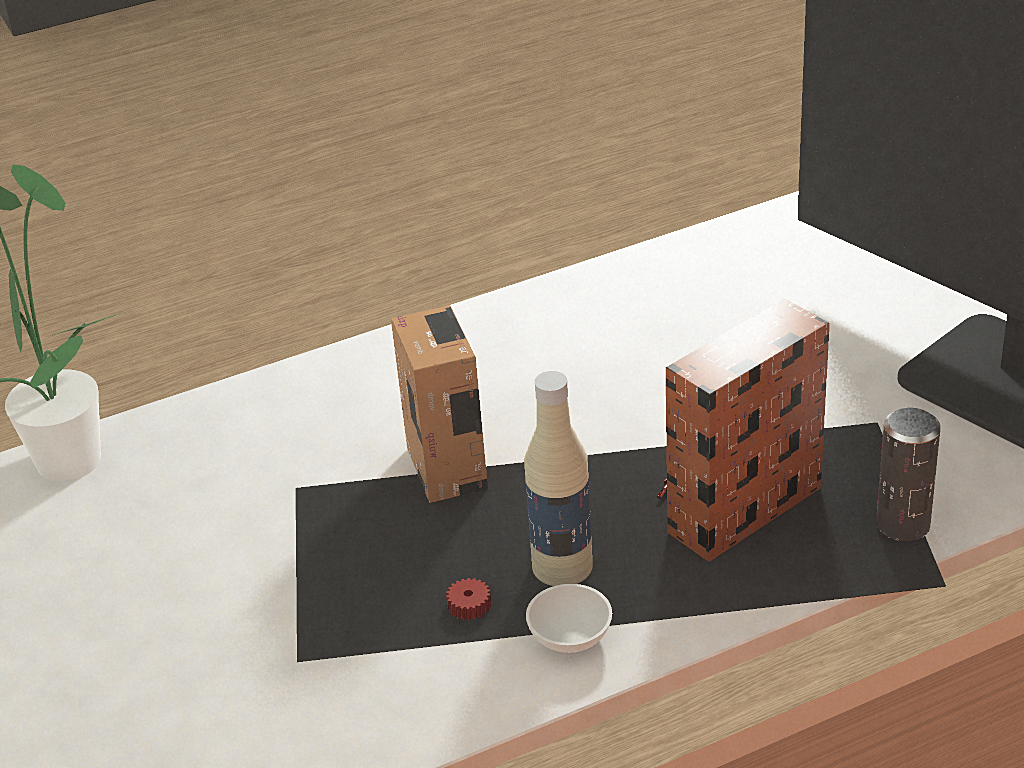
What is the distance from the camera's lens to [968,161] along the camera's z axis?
6.163 ft

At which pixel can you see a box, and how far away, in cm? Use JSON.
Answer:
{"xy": [745, 427], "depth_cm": 172.9}

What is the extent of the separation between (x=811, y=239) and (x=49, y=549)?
38.63 inches

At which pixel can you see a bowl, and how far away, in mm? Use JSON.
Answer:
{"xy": [569, 617], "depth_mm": 1740}

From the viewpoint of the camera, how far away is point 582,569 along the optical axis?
177.6 cm

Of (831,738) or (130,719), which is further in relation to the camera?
(130,719)

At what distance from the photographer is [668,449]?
1.76 meters

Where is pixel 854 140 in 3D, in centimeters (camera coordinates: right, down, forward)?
(37.3, -26.5, 198.3)

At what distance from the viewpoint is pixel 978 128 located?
72.78 inches

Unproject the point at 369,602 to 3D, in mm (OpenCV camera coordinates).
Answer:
(-139, 213, 1779)

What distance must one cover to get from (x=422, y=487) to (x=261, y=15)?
3.08m

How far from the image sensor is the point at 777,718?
4.183 ft

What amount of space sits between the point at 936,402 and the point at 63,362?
917mm

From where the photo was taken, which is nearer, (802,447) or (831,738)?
(831,738)

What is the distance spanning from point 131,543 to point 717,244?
0.81 m

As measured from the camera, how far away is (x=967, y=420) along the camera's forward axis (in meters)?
1.94

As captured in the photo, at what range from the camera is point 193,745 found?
1648 mm

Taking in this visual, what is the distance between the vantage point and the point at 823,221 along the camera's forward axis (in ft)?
6.82

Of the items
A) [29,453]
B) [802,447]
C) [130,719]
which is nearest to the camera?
[130,719]
